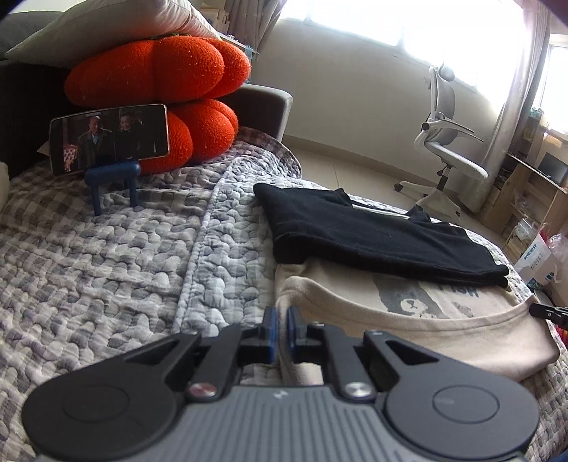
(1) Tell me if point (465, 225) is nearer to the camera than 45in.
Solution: no
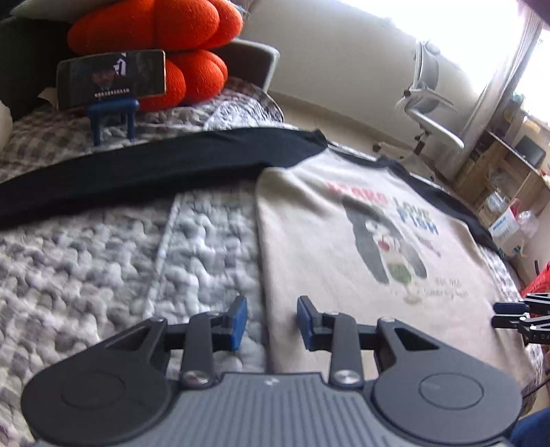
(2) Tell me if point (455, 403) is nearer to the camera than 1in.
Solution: no
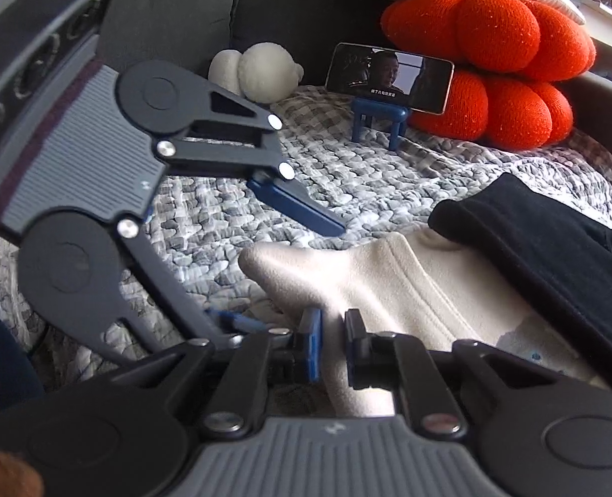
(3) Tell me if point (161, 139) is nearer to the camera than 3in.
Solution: no
